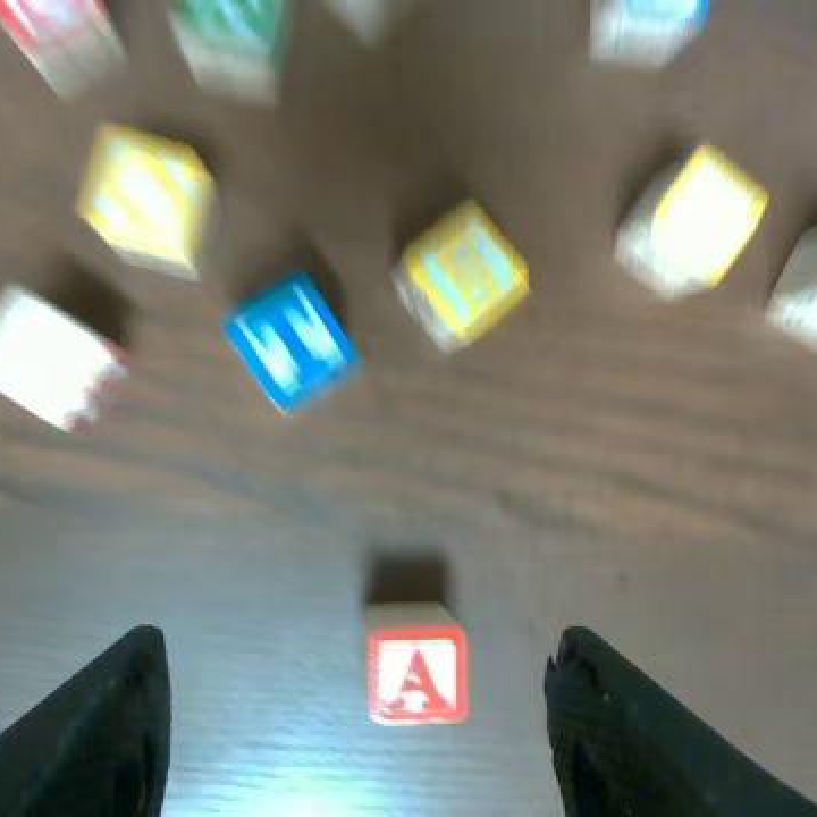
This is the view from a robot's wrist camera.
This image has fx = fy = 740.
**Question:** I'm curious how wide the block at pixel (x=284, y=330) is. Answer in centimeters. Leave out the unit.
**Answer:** 3.1

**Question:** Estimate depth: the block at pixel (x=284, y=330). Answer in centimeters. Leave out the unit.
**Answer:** 22.7

